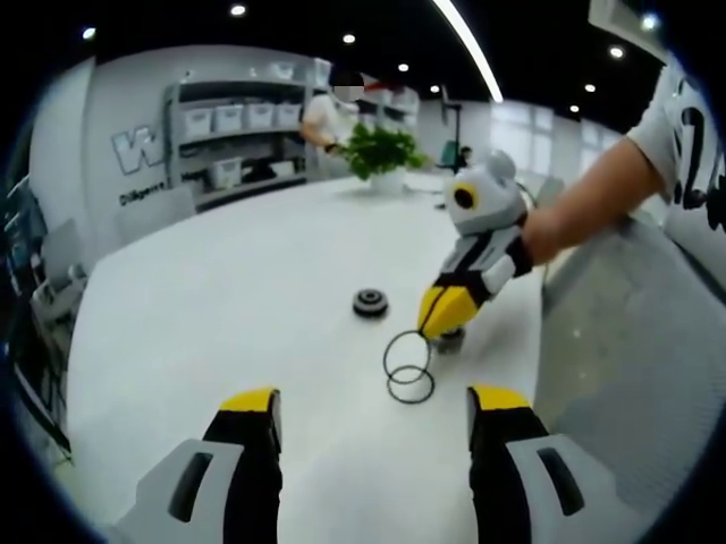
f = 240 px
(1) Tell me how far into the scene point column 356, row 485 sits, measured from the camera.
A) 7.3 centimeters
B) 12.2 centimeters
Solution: B
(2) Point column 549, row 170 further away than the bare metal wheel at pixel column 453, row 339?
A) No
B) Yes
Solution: B
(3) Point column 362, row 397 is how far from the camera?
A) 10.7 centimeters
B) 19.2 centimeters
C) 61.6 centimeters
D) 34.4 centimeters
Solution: B
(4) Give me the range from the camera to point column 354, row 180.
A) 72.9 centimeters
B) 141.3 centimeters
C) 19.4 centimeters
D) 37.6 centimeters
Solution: B
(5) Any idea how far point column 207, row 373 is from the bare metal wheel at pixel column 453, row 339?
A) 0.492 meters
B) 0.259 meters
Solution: B
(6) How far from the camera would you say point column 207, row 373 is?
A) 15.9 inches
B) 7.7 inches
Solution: B
